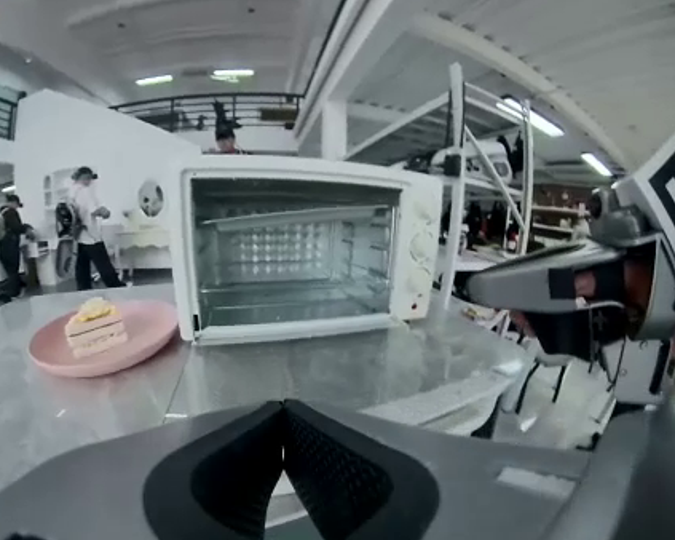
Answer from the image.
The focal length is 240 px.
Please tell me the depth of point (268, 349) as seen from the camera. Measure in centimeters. 33 cm
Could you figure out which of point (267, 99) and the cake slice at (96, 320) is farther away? Point (267, 99)
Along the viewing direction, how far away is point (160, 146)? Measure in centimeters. 278 cm
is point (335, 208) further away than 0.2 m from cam Yep
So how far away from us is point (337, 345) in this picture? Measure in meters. 0.36 m
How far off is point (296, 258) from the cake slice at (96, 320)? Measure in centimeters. 42 cm
